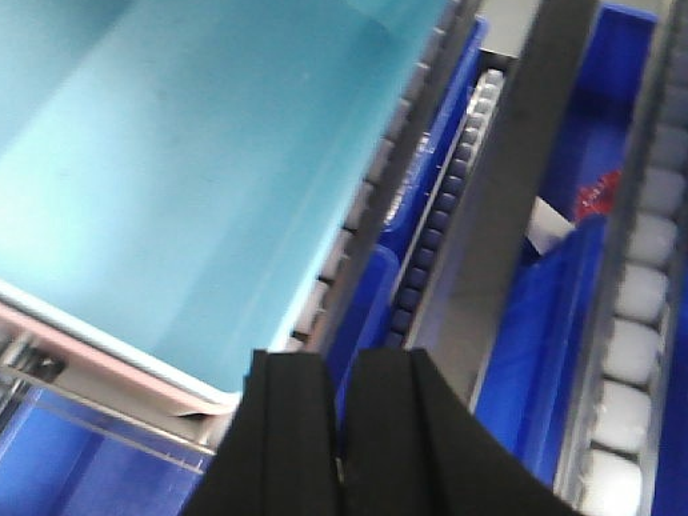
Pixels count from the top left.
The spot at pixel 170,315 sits 360 mm from the camera.
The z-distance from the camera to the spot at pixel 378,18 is 463 mm.
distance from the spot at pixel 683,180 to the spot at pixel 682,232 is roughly 36 mm
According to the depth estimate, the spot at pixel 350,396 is 100 mm from the camera.
